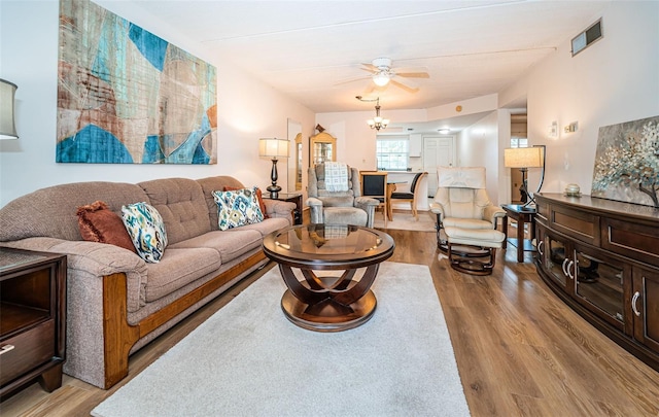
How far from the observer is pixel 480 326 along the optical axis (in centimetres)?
200

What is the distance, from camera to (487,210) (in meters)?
3.55

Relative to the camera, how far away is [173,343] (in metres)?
1.81

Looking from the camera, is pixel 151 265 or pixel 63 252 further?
pixel 151 265

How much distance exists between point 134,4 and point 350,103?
4.44 m

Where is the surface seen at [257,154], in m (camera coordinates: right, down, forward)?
(-1.14, -0.85, 4.63)

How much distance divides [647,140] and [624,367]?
1595 mm

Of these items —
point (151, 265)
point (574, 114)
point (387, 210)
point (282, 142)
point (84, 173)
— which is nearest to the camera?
point (151, 265)

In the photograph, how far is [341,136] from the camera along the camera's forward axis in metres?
7.46

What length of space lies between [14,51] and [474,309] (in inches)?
140

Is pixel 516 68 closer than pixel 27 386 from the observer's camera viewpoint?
No

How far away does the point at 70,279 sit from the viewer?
1.41 meters

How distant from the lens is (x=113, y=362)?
1.44 metres

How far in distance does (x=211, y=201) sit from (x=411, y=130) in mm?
7057

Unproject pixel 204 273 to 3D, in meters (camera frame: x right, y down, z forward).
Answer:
(-0.90, 0.46, 2.09)

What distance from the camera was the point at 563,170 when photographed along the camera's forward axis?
11.3ft

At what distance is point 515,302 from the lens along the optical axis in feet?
7.84

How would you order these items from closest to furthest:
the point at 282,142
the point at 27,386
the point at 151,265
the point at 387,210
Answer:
the point at 27,386 < the point at 151,265 < the point at 282,142 < the point at 387,210

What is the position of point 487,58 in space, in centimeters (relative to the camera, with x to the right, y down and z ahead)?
(209, -198, 385)

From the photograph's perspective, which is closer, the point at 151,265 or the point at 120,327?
the point at 120,327

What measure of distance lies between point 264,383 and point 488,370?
1.18 m

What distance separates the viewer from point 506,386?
1.45m

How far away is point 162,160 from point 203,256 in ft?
4.39
